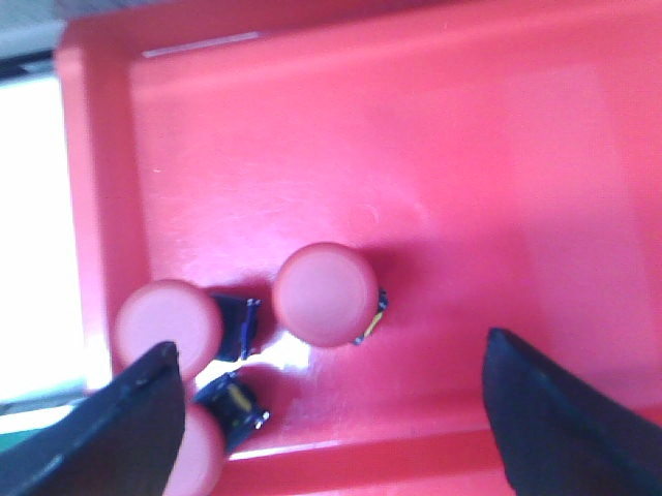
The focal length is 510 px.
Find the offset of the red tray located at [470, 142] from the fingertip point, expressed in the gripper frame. Measured from the fingertips in the gripper frame, the red tray lies 6.8 centimeters to the right, 2.5 centimeters up and 16.1 centimeters forward.
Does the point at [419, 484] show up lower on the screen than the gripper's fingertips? Yes.
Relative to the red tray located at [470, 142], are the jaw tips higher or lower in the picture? The jaw tips are lower in the picture.
